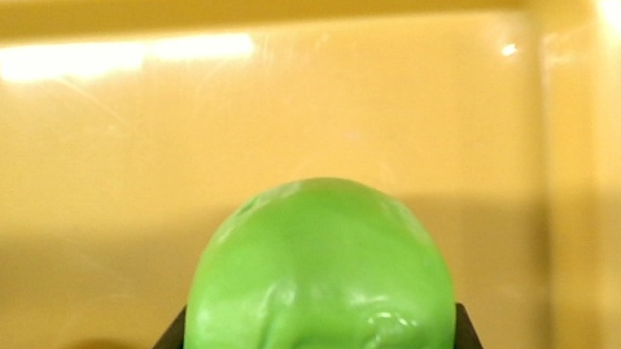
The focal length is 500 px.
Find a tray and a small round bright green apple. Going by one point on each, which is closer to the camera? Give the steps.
Tray: pixel (119, 96), depth ≈ 22.3 cm
Small round bright green apple: pixel (322, 317), depth ≈ 11.6 cm
Comparison: 11.6 < 22.3
Closer: small round bright green apple
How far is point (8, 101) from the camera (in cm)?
22.3
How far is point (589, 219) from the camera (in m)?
0.204
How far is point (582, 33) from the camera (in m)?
0.200
